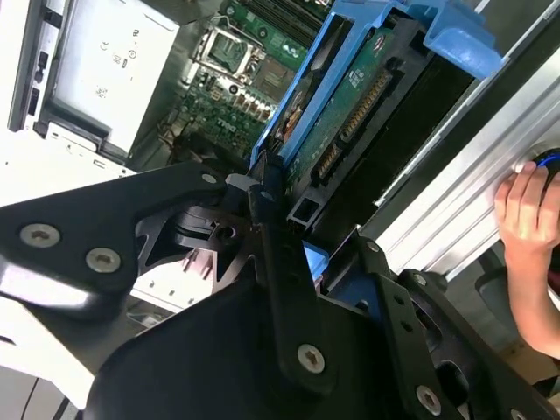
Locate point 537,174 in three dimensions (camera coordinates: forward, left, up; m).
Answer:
(0.459, -0.347, 0.045)

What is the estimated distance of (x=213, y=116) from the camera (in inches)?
17.97

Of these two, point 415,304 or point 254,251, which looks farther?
point 415,304

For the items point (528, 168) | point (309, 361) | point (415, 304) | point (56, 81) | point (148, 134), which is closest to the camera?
point (309, 361)

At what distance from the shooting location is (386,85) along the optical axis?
10.1 cm

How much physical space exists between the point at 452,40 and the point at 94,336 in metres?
0.106

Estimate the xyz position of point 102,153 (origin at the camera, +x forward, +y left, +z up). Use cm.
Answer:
(32.9, 16.7, 5.2)

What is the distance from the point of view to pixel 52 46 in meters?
0.278

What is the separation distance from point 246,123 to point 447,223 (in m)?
0.359

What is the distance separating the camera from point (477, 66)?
9.0cm

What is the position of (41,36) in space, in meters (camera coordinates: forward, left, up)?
(0.272, 0.188, 0.137)

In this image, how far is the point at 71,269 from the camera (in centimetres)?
6.3

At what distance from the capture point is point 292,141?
0.149 m

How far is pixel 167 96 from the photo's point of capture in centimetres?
38.3

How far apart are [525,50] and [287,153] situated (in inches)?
9.53

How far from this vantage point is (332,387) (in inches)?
2.43

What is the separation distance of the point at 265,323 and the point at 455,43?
8.3cm

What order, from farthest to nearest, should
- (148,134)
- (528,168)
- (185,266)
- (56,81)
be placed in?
1. (185,266)
2. (528,168)
3. (148,134)
4. (56,81)

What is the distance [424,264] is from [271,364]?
0.605m

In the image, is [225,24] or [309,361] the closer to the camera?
[309,361]

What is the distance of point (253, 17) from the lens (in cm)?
39.4

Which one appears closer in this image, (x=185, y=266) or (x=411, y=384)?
(x=411, y=384)
